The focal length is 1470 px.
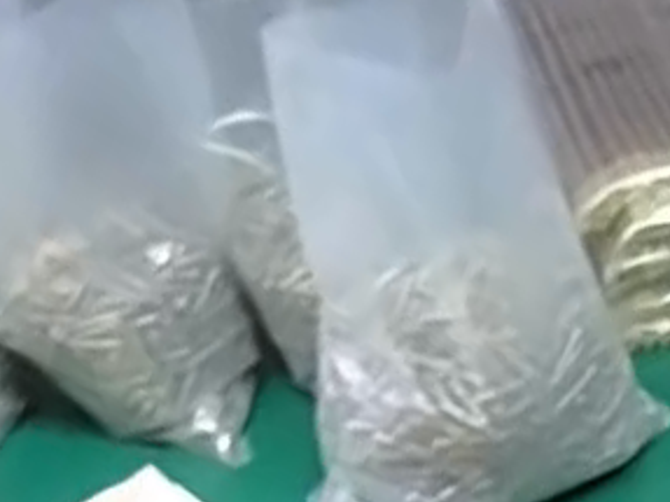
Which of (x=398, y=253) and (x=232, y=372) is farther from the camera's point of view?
(x=232, y=372)

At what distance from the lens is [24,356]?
679 mm

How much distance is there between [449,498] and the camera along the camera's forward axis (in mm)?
599

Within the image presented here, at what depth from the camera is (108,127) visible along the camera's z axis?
667 mm

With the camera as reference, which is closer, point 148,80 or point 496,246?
point 496,246

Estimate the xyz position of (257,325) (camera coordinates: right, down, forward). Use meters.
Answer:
(-0.036, 0.035, 0.695)

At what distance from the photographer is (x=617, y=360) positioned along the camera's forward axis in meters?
0.623

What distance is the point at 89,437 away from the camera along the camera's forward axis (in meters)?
0.718

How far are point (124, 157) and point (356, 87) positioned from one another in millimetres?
148

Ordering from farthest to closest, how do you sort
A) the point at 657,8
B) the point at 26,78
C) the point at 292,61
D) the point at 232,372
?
the point at 657,8 → the point at 232,372 → the point at 26,78 → the point at 292,61

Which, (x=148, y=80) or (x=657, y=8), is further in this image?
(x=657, y=8)

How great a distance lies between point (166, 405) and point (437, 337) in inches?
5.87

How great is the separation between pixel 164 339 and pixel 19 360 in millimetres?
71

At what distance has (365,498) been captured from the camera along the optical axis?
0.611 metres

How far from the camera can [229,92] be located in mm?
677

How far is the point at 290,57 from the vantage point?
22.51 inches

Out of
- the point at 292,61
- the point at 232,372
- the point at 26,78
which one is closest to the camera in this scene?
the point at 292,61

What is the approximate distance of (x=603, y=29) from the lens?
781mm

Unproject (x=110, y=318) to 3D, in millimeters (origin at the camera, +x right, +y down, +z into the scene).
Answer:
(-98, 30, 655)

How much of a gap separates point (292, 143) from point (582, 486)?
19.4 cm

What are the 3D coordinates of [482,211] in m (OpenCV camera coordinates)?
(0.059, -0.016, 0.588)

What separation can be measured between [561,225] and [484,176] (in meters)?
0.045

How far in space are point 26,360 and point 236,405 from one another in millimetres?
96
